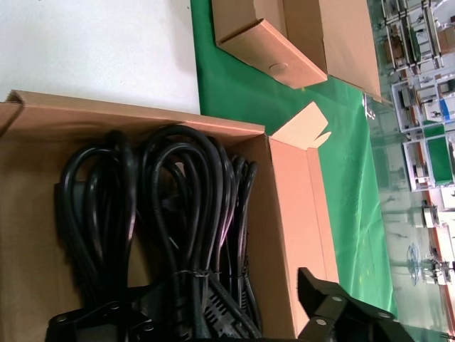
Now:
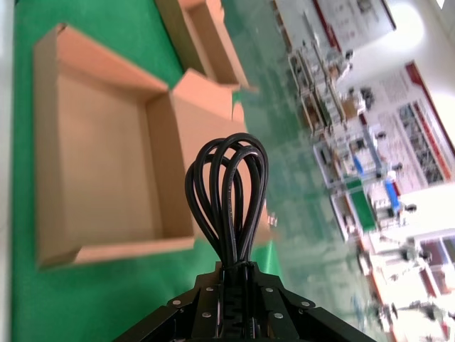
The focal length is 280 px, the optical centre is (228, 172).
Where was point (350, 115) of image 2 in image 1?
[447, 50]
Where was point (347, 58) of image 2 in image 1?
out of view
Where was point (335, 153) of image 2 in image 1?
[417, 96]
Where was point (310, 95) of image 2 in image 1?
[398, 25]
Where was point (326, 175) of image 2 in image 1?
[402, 120]
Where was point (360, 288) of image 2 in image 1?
[419, 242]
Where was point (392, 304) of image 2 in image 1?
[453, 262]
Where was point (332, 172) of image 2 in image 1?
[409, 118]
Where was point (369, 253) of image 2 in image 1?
[437, 208]
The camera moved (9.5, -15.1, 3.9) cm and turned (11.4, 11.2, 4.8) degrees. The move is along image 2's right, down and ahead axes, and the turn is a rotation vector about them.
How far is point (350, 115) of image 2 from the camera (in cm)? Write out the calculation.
In image 1: (447, 50)
Lens distortion: small
Corrected for the turn = (447, 50) rotated by (-11.4, -11.2, -4.8) degrees = (353, 109)
Disparity in y = 109 - 115 = -6 px, too small to triangulate
Estimated depth ≈ 559.4 cm
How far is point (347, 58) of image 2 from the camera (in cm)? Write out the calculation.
In image 1: out of view, so can't triangulate
Estimated depth ≈ 596.0 cm
